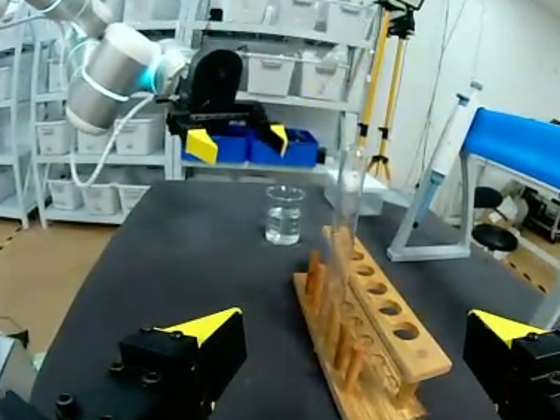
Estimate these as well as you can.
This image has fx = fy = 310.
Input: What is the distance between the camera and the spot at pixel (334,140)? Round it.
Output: Approx. 245 centimeters
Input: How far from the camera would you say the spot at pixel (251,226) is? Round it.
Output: Approx. 58 centimeters
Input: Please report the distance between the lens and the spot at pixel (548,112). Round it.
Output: Approx. 249 centimeters
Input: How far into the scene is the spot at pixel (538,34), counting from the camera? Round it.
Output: Approx. 213 centimeters
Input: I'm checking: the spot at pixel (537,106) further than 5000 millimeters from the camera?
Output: No
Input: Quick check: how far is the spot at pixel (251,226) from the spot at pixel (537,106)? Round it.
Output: Approx. 361 centimeters
